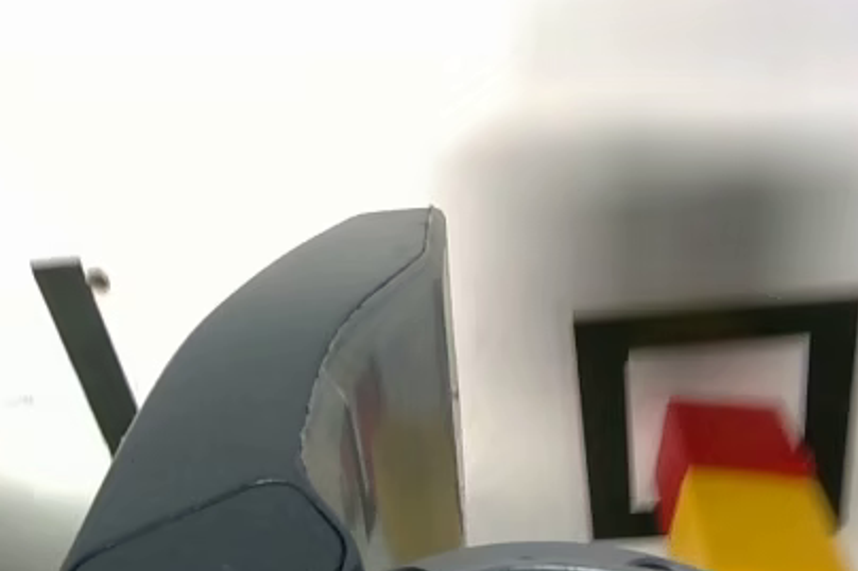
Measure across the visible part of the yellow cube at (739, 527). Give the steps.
Actual span ≈ 4.7 cm
Endpoints: (674, 522), (835, 535)
Span in pixels = sqrt((835 - 674)^2 + (535 - 522)^2) = 162 px
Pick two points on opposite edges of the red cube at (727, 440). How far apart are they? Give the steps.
Actual span ≈ 4.9 cm
Endpoints: (655, 470), (785, 418)
Span in pixels = sqrt((785 - 655)^2 + (470 - 418)^2) = 140 px
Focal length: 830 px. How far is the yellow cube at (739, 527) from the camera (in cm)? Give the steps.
Depth = focal length * actual span / span in pixels = 830 * 4.7 / 162 = 24.1 cm
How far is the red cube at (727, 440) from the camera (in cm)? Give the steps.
Depth = focal length * actual span / span in pixels = 830 * 4.9 / 140 = 29.1 cm
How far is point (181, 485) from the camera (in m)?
0.075
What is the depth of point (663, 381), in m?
0.298
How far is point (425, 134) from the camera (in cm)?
26.4
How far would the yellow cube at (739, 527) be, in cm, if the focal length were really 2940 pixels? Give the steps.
Depth = focal length * actual span / span in pixels = 2940 * 4.7 / 162 = 85.3 cm
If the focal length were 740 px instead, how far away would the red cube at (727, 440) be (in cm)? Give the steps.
Depth = focal length * actual span / span in pixels = 740 * 4.9 / 140 = 25.9 cm
